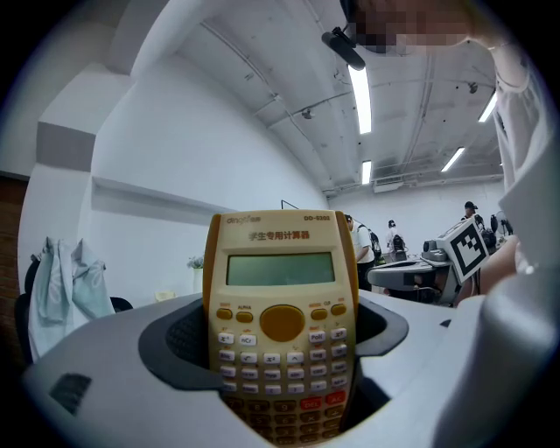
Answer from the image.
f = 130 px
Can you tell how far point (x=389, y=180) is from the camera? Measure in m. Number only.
3.682
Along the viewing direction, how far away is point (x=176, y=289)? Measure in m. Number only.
0.763
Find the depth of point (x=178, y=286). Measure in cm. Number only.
78.5
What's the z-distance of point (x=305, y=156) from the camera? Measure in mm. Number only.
2843
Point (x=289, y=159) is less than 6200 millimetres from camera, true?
Yes.
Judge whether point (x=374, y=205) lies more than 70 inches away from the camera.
Yes.
